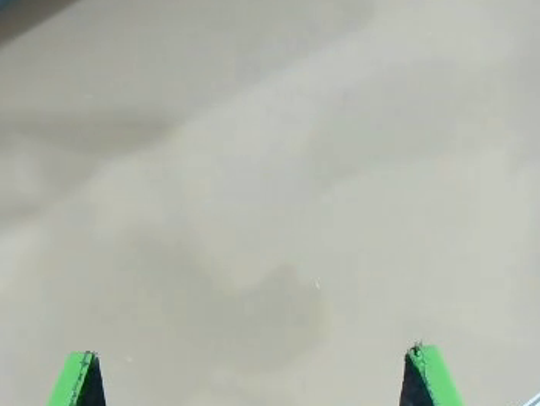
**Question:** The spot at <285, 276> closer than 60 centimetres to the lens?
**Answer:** yes

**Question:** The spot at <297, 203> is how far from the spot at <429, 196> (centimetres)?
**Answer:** 6.4 centimetres

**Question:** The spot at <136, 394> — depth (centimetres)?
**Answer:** 24.9 centimetres

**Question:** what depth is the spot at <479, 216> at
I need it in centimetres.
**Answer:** 26.2 centimetres

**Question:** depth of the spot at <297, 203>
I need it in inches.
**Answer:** 9.7 inches

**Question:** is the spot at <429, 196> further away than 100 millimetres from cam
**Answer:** yes

